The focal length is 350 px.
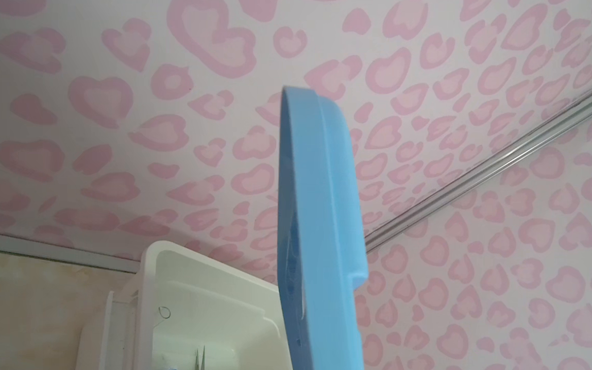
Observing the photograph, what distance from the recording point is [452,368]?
686 mm

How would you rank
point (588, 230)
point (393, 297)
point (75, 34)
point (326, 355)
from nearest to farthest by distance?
point (326, 355) < point (75, 34) < point (588, 230) < point (393, 297)

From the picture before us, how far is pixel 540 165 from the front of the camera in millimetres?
715

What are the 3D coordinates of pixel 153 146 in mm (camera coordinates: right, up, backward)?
(-175, 41, -494)

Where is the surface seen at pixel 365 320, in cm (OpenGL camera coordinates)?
(17.8, -32.6, -84.0)

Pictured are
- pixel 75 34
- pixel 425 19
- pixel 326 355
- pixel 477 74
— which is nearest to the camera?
pixel 326 355

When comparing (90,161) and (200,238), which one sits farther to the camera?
(200,238)

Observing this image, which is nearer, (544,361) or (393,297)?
(544,361)

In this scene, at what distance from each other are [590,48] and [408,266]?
556 mm

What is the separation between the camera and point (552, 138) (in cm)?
70.8

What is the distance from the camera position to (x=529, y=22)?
512 millimetres

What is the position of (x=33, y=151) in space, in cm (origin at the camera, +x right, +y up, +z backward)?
(-28.5, 3.0, -45.4)

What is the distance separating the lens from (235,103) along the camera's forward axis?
0.481m

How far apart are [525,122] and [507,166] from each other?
0.102 meters

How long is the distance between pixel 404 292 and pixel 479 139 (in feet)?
1.244

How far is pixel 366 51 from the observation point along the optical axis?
1.565ft

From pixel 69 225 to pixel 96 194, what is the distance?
0.073 meters

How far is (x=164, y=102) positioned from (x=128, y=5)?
0.104 m

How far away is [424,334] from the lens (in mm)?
744

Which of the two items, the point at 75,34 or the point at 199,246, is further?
the point at 199,246

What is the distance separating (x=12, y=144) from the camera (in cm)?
44.1

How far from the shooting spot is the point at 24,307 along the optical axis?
47.7 cm

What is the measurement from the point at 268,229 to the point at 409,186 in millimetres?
321
